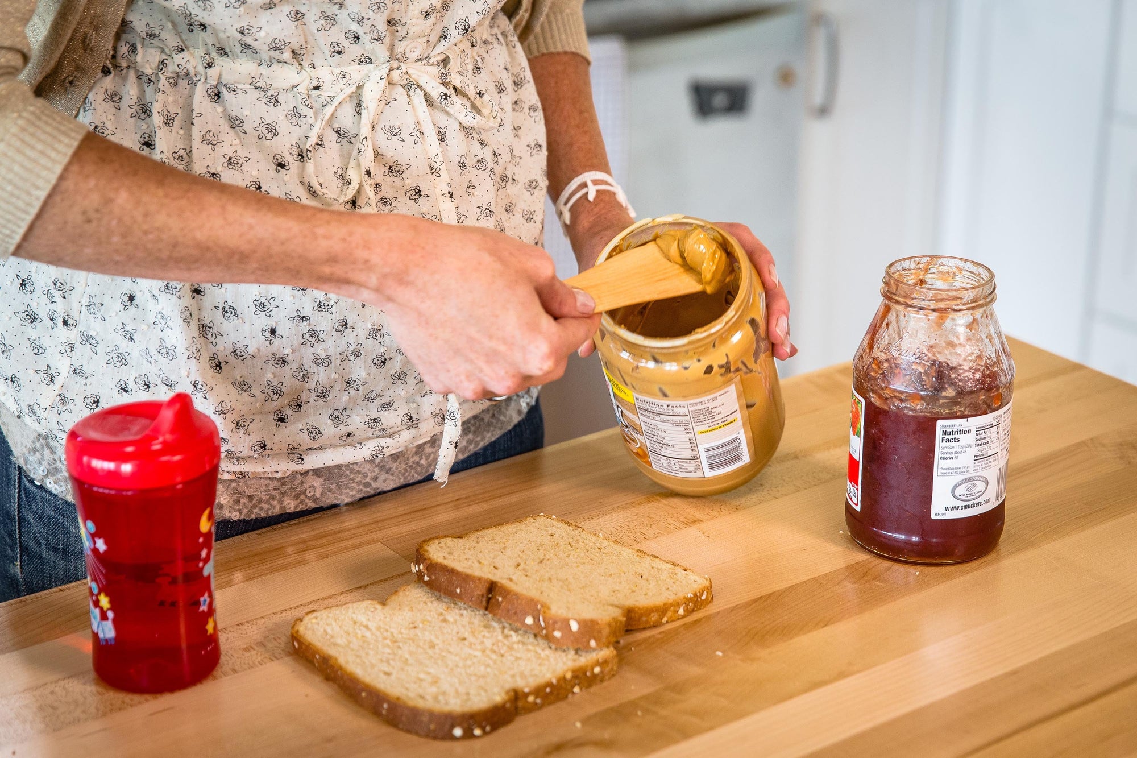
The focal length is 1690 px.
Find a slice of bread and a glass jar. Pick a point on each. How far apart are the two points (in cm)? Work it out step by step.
Slice of bread: at (440, 662), depth ≈ 75.7 cm
Glass jar: at (931, 415), depth ≈ 79.5 cm
Gap in the image plane ≈ 25.4 cm
Depth gap = 79.5 - 75.7 = 3.8 cm
Straight-line distance = √(gap in the image plane² + depth gap²) = √(25.4² + 3.8²) = 25.7 cm
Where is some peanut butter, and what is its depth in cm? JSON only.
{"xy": [693, 367], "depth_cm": 82.7}
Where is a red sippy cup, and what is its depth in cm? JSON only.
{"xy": [148, 541], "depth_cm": 71.7}
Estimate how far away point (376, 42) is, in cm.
86.9
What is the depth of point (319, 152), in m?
0.869
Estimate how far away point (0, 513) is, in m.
0.935
